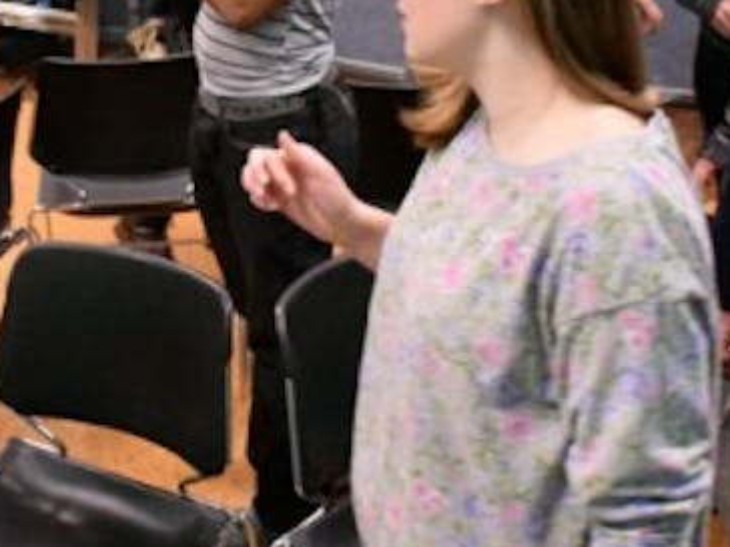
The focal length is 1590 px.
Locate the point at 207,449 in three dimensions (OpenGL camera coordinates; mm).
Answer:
(-237, -263, -2403)

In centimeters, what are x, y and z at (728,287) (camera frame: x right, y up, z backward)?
(49, -2, -218)

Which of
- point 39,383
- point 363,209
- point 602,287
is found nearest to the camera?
point 602,287

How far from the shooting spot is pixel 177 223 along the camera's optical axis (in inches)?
183

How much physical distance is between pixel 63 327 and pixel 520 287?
1.36 metres

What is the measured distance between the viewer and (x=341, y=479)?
98.4 inches

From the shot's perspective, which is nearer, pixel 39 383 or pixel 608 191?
pixel 608 191

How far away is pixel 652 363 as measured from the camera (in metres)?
1.25

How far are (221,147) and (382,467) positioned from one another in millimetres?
1246

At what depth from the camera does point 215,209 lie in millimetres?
2772

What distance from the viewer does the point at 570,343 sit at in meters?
1.28

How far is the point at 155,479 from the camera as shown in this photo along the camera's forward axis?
3.32m

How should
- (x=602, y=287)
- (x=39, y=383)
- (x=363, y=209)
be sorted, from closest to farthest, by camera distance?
(x=602, y=287), (x=363, y=209), (x=39, y=383)

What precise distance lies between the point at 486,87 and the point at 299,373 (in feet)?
3.31

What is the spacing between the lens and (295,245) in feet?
8.65

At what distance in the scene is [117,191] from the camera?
3633 mm

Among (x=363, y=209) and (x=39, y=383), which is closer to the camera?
(x=363, y=209)

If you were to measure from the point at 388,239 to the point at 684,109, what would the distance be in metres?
4.03

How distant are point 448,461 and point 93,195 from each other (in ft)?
7.75

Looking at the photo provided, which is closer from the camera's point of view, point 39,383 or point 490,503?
point 490,503

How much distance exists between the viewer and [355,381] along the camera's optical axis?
2.44m

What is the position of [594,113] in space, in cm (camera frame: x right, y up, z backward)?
(19, 13, -134)

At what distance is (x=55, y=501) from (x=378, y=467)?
3.64 ft
